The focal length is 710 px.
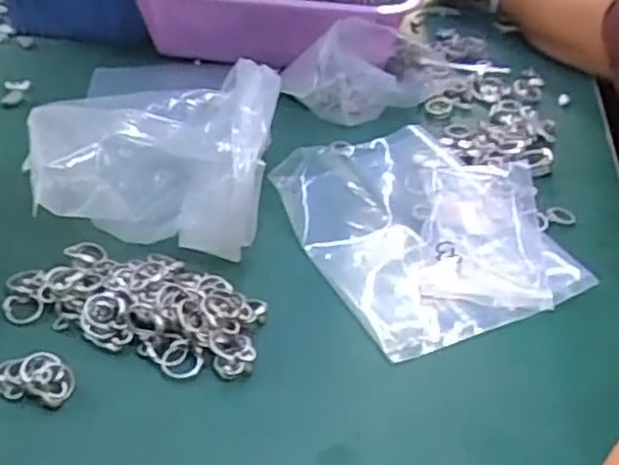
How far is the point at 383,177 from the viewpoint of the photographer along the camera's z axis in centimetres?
54.4

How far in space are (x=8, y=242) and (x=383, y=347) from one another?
0.265 meters

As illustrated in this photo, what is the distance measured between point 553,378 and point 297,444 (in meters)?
0.150

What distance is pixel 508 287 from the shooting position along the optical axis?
452mm

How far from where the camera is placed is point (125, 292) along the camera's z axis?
0.420 meters

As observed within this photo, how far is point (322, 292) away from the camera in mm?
459

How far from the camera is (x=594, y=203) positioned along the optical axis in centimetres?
53.0

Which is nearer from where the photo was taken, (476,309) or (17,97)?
(476,309)

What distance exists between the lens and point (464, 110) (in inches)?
25.14

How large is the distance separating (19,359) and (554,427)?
0.972 ft

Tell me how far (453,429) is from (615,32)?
42.9 cm

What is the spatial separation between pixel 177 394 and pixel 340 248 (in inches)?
6.26

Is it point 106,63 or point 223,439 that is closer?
point 223,439

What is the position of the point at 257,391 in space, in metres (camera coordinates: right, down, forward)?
(-0.029, 0.087, 0.386)

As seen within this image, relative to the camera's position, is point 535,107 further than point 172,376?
Yes

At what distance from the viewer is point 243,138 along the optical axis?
44.3 centimetres

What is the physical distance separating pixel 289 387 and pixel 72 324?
0.459 feet

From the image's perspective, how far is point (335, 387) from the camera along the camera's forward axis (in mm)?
390

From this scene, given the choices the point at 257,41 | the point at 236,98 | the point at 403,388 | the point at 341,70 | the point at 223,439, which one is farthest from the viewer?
the point at 257,41

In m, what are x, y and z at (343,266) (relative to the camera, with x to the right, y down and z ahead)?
(0.023, 0.023, 0.478)

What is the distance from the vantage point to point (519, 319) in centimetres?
43.4

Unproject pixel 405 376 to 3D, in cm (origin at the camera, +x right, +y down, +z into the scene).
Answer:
(5.4, 8.1, 40.2)

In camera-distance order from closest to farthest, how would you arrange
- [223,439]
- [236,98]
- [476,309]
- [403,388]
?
[223,439], [403,388], [476,309], [236,98]
